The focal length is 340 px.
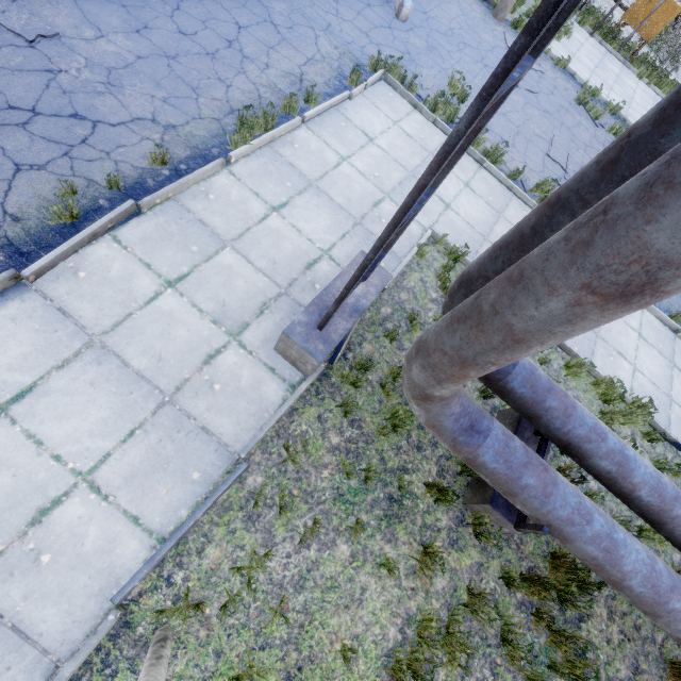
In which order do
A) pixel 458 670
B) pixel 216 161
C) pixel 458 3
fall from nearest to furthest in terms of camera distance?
1. pixel 458 670
2. pixel 216 161
3. pixel 458 3

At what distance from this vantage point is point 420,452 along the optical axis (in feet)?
14.8

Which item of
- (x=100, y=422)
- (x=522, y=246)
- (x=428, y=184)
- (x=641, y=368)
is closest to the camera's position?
(x=428, y=184)

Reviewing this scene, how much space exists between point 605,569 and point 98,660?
15.7 feet

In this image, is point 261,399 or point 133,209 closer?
point 261,399

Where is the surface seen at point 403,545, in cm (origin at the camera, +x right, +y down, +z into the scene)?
(74, 240, 398)

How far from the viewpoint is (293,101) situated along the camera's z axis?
6031 millimetres

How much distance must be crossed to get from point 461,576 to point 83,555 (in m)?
3.97

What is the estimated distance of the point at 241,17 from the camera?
6.82 m

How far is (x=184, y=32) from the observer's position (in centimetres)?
607

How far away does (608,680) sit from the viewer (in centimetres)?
421

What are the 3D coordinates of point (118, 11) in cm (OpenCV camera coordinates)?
(-372, -552, 570)

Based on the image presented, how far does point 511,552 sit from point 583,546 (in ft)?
3.84

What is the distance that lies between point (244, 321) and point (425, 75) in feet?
27.3

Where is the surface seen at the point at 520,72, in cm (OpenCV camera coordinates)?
(107, -159, 202)

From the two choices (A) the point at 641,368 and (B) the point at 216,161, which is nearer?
(B) the point at 216,161

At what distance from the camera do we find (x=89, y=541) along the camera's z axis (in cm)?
305

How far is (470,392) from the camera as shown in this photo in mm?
5203

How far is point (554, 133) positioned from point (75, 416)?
12919 millimetres

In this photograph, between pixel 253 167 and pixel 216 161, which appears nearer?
pixel 216 161

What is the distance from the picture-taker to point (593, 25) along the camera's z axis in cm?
1572

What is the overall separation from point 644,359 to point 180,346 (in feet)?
29.0

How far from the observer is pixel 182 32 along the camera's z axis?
6.05 metres
